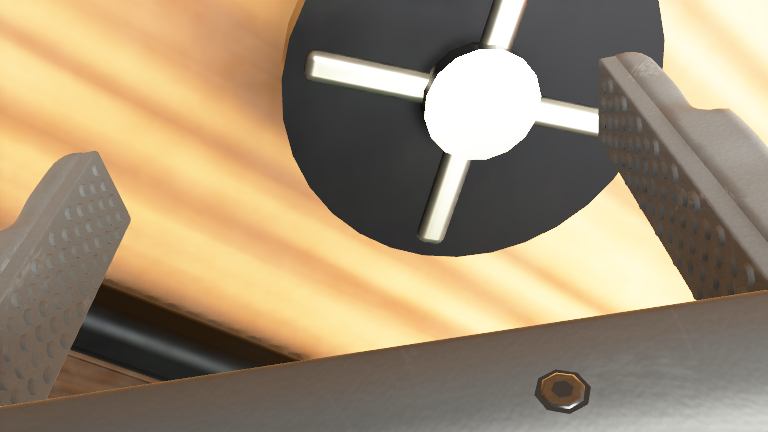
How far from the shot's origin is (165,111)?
0.925 ft

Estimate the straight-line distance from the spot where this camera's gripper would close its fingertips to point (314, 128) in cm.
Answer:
5.6

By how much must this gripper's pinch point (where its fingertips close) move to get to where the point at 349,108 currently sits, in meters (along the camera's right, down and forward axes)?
(-0.003, -0.016, 0.052)

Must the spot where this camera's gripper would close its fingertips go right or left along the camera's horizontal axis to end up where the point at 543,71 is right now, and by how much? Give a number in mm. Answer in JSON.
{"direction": "right", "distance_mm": 57}

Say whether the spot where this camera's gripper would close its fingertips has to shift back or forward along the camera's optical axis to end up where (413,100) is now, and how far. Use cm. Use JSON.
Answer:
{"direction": "forward", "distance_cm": 5.1}

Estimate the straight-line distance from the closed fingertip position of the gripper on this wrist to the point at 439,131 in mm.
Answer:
59

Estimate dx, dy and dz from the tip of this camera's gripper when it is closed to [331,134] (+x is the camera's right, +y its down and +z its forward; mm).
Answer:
(-8, -9, 56)

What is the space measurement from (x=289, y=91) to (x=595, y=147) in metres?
0.102

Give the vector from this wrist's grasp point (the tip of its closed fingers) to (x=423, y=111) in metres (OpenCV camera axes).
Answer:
(0.020, -0.015, 0.050)

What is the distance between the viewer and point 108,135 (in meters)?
0.284

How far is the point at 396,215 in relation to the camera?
8.90 inches

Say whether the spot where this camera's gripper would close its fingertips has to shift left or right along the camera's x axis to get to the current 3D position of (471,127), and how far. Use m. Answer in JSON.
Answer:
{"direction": "right", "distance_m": 0.035}

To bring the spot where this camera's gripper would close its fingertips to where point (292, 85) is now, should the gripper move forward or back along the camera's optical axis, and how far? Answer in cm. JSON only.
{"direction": "forward", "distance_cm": 4.6}

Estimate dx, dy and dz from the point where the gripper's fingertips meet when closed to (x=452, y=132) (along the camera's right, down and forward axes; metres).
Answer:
(0.029, -0.009, 0.053)

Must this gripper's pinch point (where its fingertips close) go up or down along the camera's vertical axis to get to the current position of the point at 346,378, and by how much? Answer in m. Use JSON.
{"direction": "down", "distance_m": 0.032}

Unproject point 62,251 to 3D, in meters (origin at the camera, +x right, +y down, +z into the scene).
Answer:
(-0.062, 0.007, 0.129)

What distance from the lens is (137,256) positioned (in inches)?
12.50

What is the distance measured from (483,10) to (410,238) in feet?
0.262

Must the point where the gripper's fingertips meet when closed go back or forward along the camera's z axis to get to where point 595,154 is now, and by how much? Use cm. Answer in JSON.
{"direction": "forward", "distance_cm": 7.2}

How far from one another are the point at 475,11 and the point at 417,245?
0.082 meters
